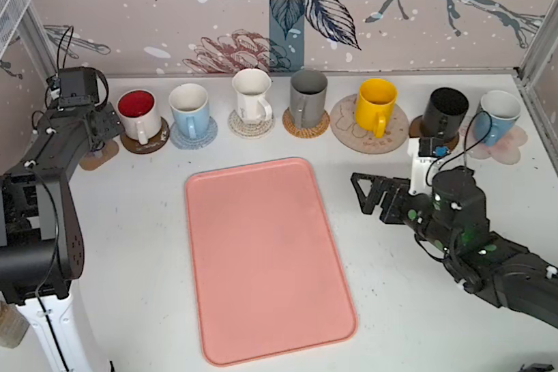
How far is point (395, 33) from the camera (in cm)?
119.7
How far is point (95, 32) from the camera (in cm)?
118.0
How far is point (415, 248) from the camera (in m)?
0.769
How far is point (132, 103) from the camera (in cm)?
106.2
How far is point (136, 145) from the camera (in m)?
1.072
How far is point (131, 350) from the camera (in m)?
0.829
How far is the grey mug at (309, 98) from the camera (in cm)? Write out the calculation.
Edges: (309, 69), (309, 128)
True size ≈ 13.0 cm
Size in the image = 128 - 69 = 59 px
Focal length ≈ 500 px
Distance from the camera = focal length * true size / size in the image = 500 * 13.0 / 59 = 110.2 cm
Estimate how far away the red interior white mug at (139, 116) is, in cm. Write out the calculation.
Edges: (133, 88), (145, 145)
True size ≈ 13.2 cm
Size in the image = sqrt((145 - 133)^2 + (145 - 88)^2) = 58 px
Distance from the camera = focal length * true size / size in the image = 500 * 13.2 / 58 = 113.8 cm
